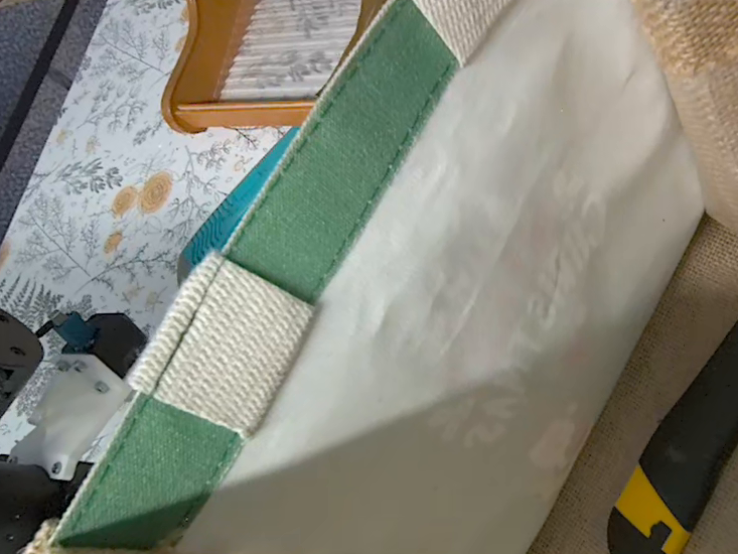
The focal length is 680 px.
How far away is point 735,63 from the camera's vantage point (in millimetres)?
164

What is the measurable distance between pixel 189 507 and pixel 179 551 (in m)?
0.012

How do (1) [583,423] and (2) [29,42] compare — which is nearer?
(1) [583,423]

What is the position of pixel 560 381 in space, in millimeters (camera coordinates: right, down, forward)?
(90, 45, 303)

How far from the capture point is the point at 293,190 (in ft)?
0.669

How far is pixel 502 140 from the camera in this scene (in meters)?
0.237

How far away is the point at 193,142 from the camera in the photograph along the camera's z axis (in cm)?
67.0

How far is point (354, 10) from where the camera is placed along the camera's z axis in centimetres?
60.5

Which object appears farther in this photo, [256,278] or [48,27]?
[48,27]

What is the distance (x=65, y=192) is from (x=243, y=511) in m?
0.616

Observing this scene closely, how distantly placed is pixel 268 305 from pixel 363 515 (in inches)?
3.65

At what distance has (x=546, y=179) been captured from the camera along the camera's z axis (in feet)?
0.843

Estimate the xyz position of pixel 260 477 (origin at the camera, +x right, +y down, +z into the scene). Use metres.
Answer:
(-0.030, 0.056, 0.216)

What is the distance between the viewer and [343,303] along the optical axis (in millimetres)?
219

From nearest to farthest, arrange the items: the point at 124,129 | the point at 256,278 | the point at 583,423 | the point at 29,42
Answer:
the point at 256,278 < the point at 583,423 < the point at 124,129 < the point at 29,42

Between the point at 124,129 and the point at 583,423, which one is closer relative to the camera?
the point at 583,423

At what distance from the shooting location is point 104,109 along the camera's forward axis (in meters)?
0.785

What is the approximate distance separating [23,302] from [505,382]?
57.9 cm

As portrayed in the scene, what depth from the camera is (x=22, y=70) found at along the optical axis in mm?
872

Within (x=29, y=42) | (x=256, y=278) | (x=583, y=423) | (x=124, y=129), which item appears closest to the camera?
(x=256, y=278)

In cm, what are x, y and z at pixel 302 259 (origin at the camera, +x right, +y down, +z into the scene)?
(-1.7, -0.5, 21.0)

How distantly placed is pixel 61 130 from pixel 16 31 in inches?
5.33

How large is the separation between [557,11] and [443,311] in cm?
10.7
